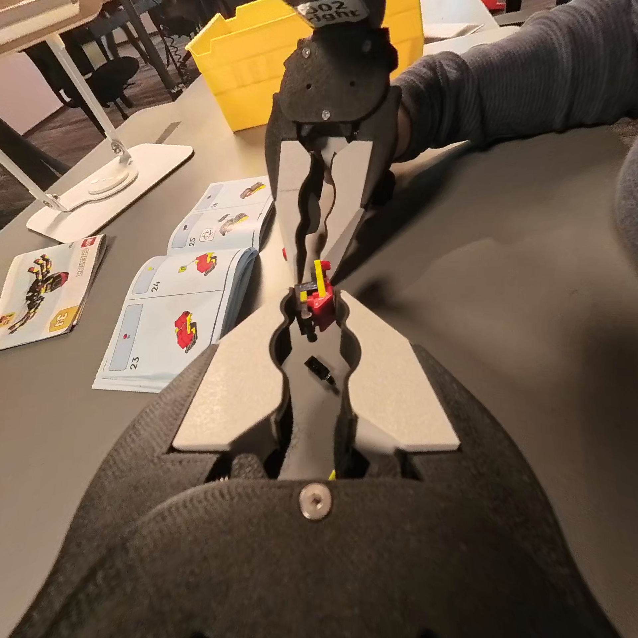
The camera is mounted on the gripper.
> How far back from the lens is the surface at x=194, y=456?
About 6.1cm
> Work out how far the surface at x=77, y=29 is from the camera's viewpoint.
About 190.5cm
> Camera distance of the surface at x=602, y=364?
About 14.4cm
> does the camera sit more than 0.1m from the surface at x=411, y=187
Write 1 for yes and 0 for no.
1
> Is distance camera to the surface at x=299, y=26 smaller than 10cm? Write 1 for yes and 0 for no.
0
